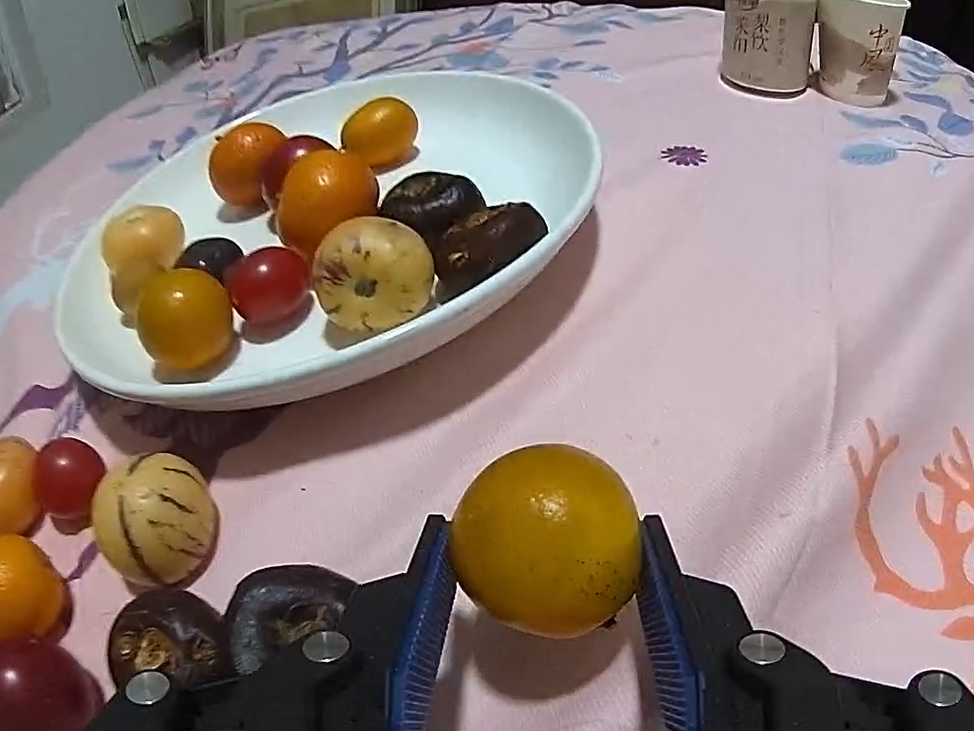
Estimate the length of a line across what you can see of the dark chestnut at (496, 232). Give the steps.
Actual span: about 4.0 cm
Endpoints: (437, 273), (534, 208)
Span in the image = sqrt((534 - 437)^2 + (273 - 208)^2) = 117 px
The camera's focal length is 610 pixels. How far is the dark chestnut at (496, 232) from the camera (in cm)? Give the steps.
Depth = focal length * actual span / span in the image = 610 * 4.0 / 117 = 20.9 cm
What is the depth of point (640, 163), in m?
0.302
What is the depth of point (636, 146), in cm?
31.7
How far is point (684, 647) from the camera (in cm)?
8.1
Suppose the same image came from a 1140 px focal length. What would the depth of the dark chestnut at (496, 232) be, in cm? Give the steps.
Depth = focal length * actual span / span in the image = 1140 * 4.0 / 117 = 39.0 cm
